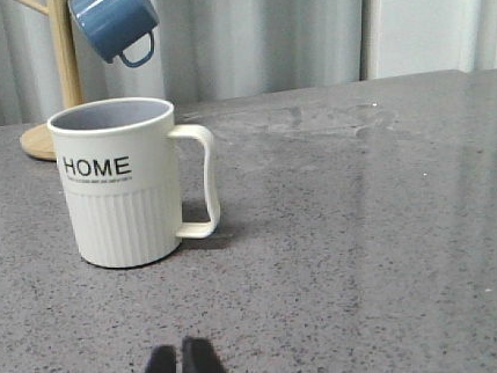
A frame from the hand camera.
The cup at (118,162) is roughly 10cm across.
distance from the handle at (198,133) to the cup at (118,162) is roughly 5cm
